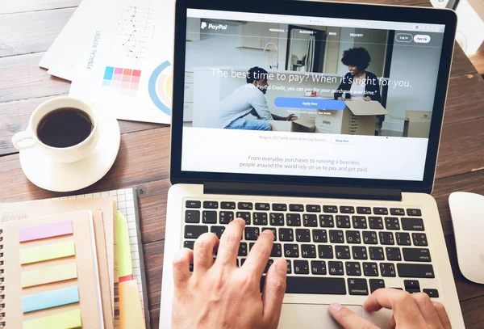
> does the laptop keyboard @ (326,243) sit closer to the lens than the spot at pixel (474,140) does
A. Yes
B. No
A
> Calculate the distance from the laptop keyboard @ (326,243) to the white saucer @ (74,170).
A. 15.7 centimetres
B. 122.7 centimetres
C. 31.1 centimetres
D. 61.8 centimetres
C
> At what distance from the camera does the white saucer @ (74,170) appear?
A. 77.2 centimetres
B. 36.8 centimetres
A
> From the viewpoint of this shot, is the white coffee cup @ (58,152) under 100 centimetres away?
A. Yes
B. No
A
